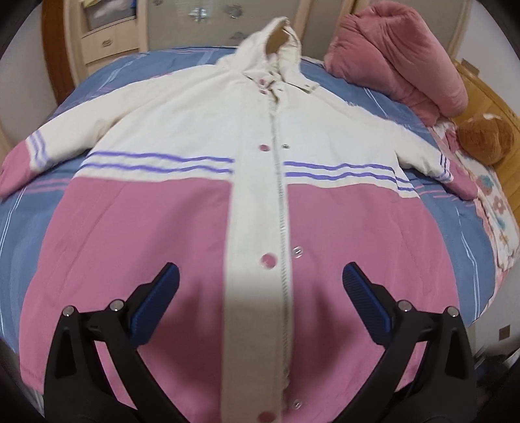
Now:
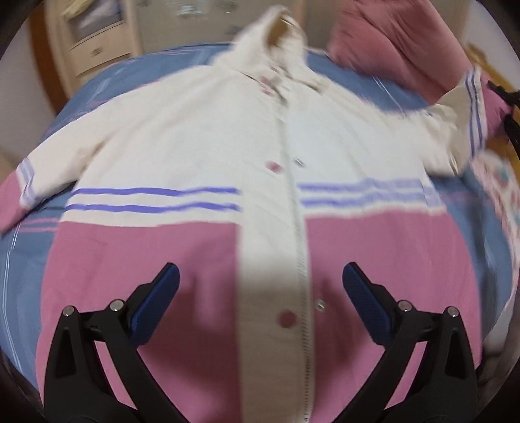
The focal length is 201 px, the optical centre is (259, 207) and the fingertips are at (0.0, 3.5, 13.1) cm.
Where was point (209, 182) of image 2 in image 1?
[210, 153]
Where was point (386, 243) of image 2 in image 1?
[356, 209]
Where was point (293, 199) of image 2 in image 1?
[278, 173]
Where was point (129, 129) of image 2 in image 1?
[143, 110]
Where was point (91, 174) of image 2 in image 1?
[107, 142]
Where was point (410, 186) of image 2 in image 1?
[383, 171]
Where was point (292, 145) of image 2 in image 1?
[281, 134]
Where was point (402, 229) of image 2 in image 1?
[372, 201]
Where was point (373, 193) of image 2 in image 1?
[348, 173]
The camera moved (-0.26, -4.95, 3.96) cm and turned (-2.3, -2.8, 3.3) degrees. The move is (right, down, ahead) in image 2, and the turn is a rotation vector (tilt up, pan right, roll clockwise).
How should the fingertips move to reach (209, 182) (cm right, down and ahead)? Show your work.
Match in image 1: (210, 153)
Lens distortion: too large to triangulate
Estimated depth: about 20.5 cm
Right of the camera: about -5.3 cm
Down from the camera: about -2.7 cm
Offset = (right, down, depth) - fingertips = (-5.3, -2.7, 20.5) - (0.0, 3.5, 13.1) = (-5.3, -6.2, 7.4) cm
Between the fingers? no
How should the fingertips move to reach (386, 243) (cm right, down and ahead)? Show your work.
Match in image 1: (356, 209)
Lens distortion: too large to triangulate
Estimated depth: about 18.0 cm
Right of the camera: about 13.5 cm
Down from the camera: about 3.8 cm
Offset = (right, down, depth) - fingertips = (13.5, 3.8, 18.0) - (0.0, 3.5, 13.1) = (13.5, 0.3, 4.9) cm
Between the fingers? no
